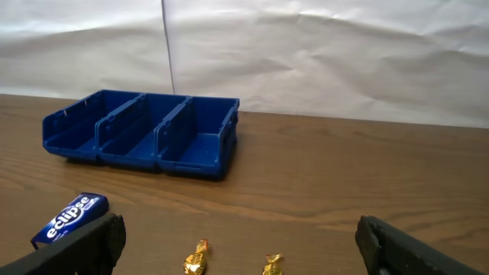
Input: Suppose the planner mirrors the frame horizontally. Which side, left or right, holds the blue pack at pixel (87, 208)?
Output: Right
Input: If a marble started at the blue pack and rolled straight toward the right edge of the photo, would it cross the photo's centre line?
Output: Yes
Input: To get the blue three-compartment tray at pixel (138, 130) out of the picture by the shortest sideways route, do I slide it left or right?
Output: Left
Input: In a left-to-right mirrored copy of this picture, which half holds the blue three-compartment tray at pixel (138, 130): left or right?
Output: Right
